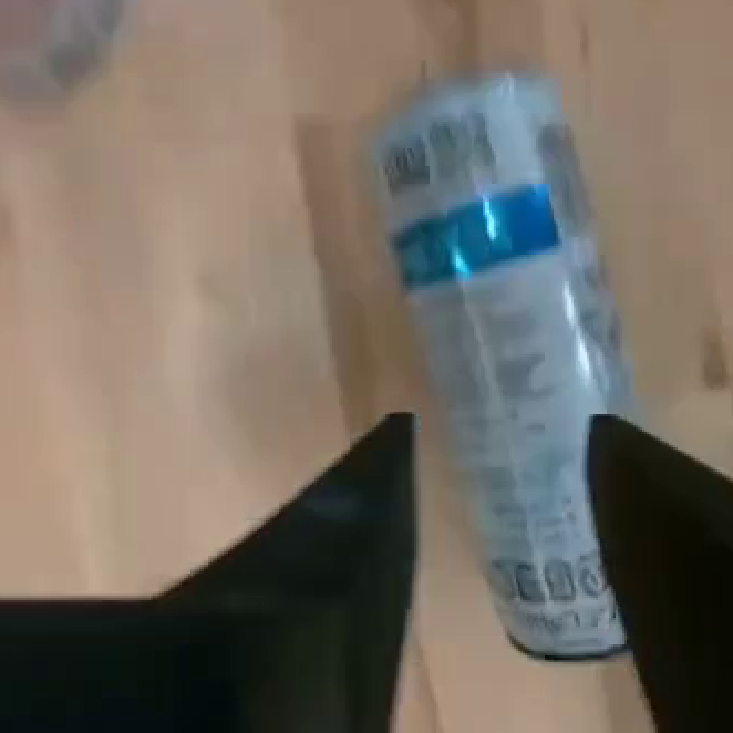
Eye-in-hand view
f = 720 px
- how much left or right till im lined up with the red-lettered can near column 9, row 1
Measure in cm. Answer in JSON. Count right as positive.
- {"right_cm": -11.3}
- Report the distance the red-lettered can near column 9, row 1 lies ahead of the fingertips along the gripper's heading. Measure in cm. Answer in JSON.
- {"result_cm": 8.5}
